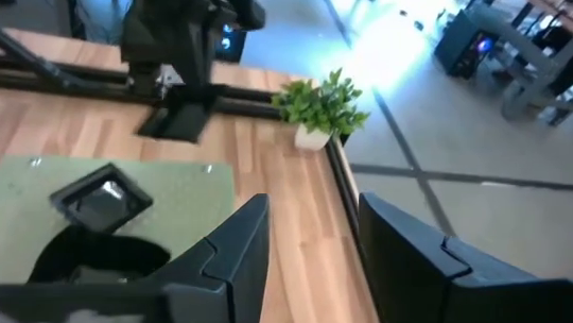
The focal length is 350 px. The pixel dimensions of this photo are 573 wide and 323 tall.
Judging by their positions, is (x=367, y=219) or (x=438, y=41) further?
(x=438, y=41)

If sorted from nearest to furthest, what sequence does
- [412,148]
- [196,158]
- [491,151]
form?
1. [196,158]
2. [412,148]
3. [491,151]

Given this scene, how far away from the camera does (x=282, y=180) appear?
626mm

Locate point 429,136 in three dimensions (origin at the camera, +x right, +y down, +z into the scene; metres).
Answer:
(1.036, -0.182, 2.501)

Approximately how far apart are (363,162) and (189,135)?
1875 mm

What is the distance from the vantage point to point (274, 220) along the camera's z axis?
0.562 meters

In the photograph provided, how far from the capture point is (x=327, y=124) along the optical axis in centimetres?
60.7

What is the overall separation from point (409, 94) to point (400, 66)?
0.462 m

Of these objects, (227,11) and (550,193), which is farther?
(550,193)

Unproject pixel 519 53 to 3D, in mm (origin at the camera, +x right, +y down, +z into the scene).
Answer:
(2218, -1025, 3233)

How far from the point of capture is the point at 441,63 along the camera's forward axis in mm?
3447

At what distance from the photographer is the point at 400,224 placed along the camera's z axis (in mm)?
84

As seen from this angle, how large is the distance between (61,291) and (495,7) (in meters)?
4.390

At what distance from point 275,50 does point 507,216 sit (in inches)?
78.41

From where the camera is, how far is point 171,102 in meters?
0.295

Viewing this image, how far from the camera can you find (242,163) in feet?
2.059

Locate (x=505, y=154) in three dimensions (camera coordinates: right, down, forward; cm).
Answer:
(167.2, -5.3, 261.3)

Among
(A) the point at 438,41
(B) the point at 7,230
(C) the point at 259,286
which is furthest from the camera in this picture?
(A) the point at 438,41

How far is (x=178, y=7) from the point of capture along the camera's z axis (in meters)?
0.263

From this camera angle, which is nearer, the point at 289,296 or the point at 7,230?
the point at 7,230

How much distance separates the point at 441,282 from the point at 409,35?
421.8cm

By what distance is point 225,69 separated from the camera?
2.667 feet

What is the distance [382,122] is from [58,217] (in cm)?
233.9
